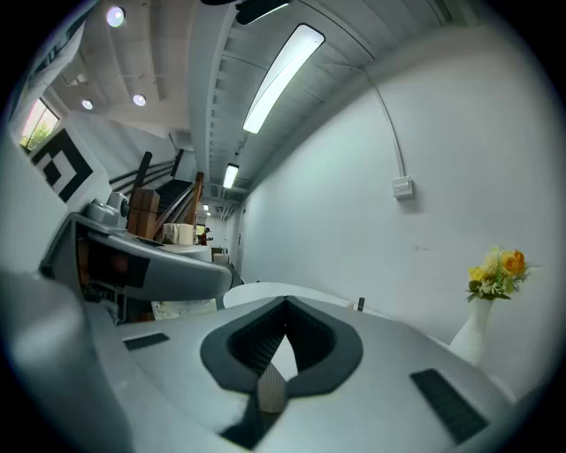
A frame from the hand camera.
Prompt: Which one is less deep in the scene, the surface at (335, 225) or the surface at (176, 181)?
Response: surface at (335, 225)

Prompt: which one closer to camera, the surface at (294, 226) or the surface at (333, 246)?
Response: surface at (333, 246)

Prompt: Determine the additional camera distance of the surface at (270, 161) over the surface at (275, 104). I need it in m. Digits only.
Response: 1.09

Prompt: Give me the range from the camera to the surface at (308, 237). I need it in m. Digits only.
Response: 1.08

Prompt: How distant is the surface at (294, 226) from the surface at (270, 161) in m? Digits only.
Response: 1.69

